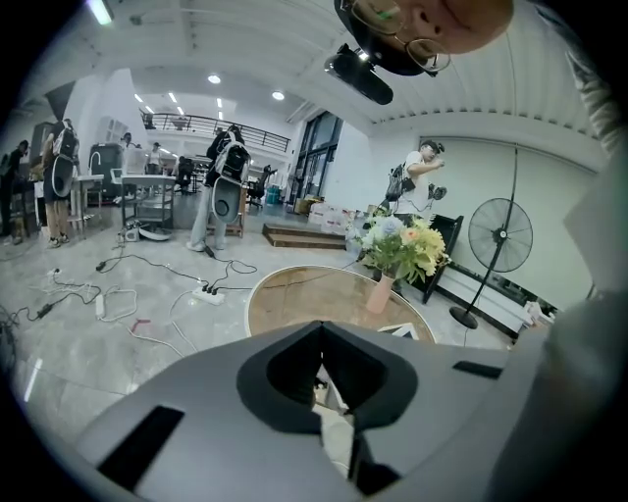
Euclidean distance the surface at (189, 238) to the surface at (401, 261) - 224.7 centimeters
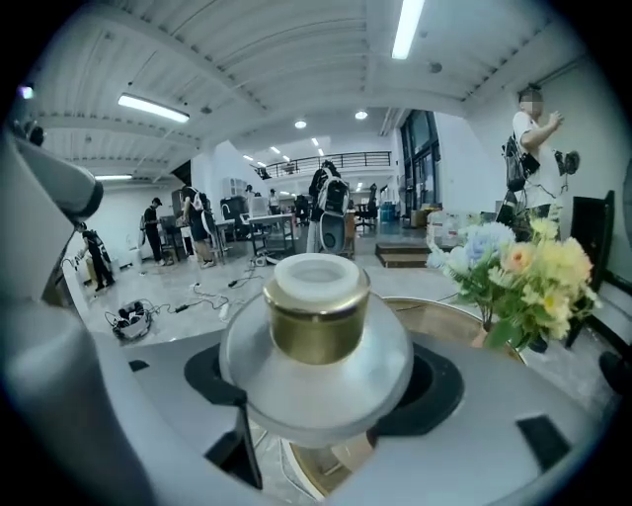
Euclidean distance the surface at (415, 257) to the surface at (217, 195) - 430.2 centimeters
